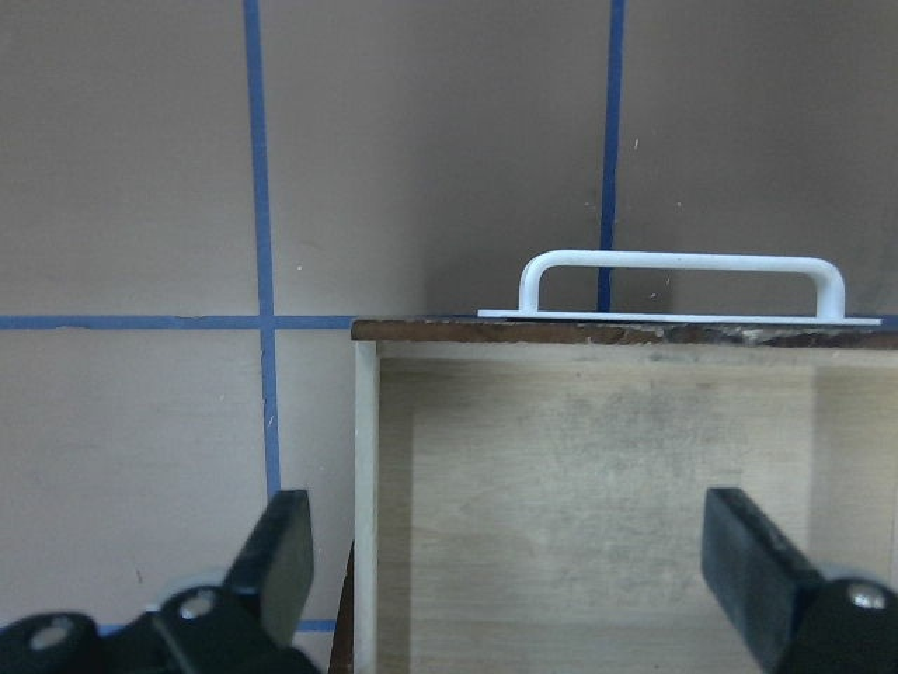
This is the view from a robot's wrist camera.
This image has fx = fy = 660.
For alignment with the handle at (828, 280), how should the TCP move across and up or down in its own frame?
It's 171 mm right and 30 mm up in the gripper's frame.
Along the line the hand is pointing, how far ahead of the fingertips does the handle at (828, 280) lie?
186 mm from the fingertips.
